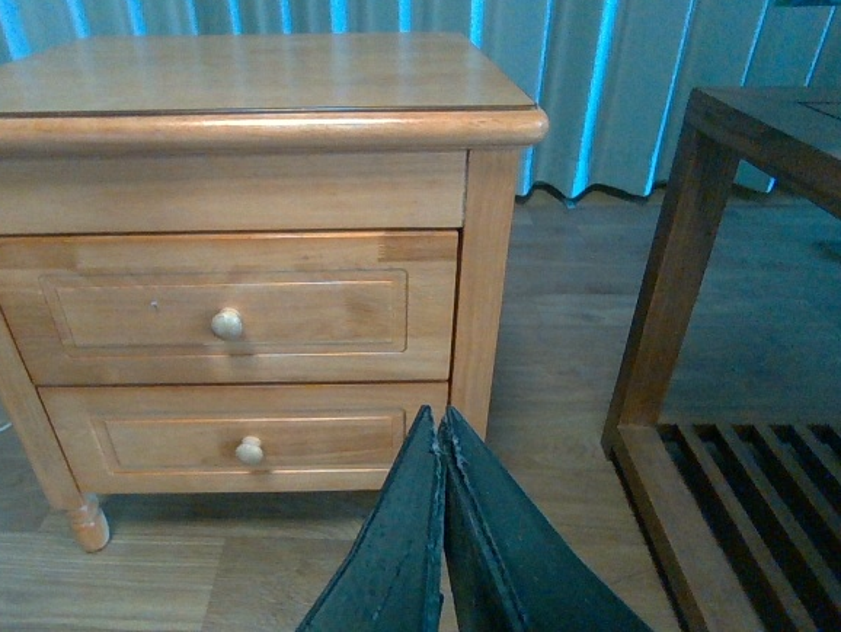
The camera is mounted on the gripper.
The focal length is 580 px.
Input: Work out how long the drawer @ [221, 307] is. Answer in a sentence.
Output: The length of the drawer @ [221, 307] is about 37.2 cm.
